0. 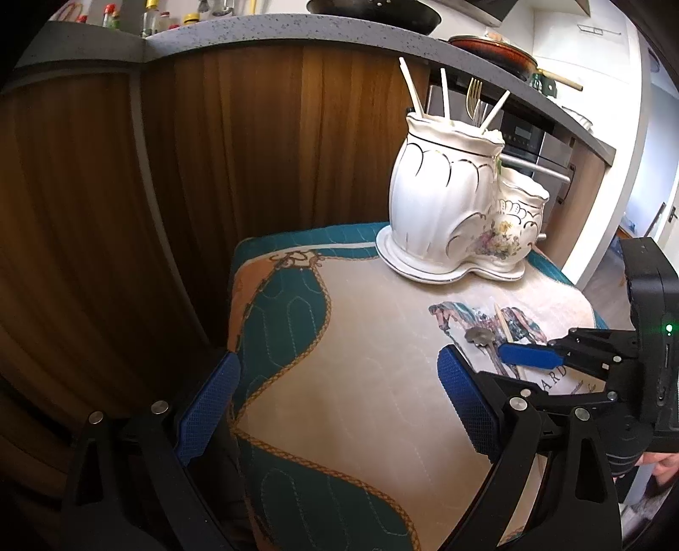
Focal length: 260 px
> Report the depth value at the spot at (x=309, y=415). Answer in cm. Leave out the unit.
14.8
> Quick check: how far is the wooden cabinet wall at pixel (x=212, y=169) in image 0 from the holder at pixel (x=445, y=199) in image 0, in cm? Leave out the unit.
34.9
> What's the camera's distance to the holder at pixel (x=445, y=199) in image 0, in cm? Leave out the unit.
17.9
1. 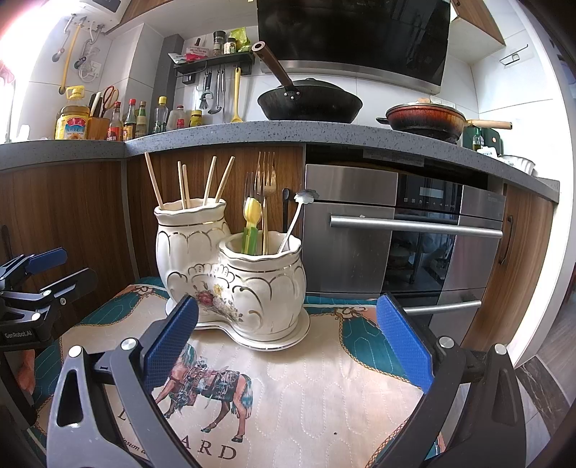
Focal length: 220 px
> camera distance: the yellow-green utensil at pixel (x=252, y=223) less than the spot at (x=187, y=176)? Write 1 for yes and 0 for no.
1
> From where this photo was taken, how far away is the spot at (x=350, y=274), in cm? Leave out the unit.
49.2
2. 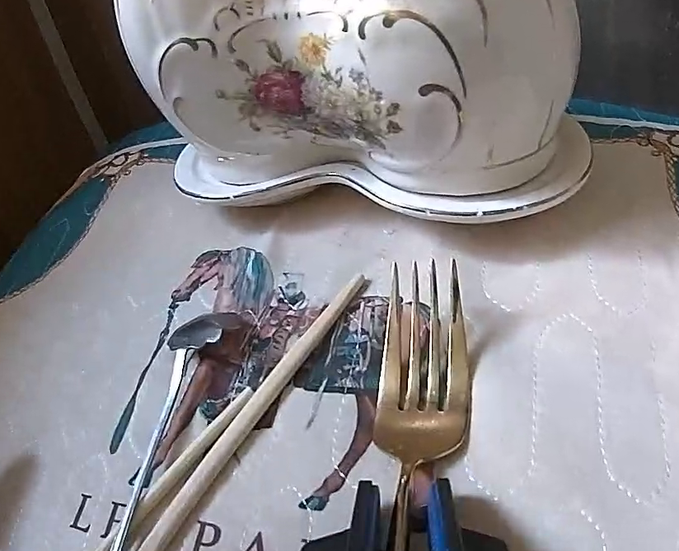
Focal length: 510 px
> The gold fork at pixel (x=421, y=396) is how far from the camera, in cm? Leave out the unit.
14.1
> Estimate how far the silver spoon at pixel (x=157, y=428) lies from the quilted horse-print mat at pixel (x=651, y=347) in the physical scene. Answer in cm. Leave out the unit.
16.3
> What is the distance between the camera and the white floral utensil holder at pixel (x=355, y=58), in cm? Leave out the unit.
14.5
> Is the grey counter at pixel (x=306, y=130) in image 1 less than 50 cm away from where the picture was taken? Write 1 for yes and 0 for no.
1
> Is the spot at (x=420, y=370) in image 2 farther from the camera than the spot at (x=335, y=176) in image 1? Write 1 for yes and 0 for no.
0
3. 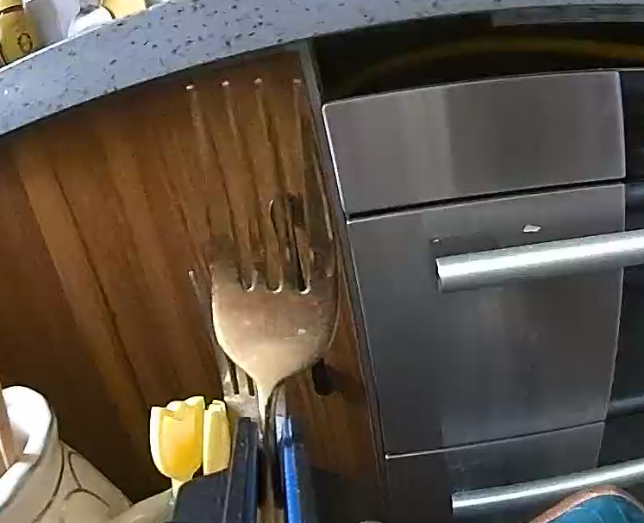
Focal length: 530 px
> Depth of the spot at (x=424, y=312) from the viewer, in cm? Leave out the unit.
37.3
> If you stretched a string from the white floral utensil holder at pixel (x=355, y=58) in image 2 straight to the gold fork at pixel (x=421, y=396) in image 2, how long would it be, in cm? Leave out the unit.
10.3
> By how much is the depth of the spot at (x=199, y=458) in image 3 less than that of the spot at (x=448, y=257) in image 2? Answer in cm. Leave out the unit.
3.1
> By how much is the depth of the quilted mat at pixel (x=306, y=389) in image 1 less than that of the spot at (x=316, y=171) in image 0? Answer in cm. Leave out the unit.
23.6
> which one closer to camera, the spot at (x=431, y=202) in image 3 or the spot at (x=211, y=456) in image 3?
spot at (x=211, y=456) in image 3
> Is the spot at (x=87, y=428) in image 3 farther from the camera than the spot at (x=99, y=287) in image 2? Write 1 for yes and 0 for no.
1
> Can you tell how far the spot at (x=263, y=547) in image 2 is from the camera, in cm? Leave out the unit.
12.0
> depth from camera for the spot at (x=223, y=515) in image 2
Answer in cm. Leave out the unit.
13.0
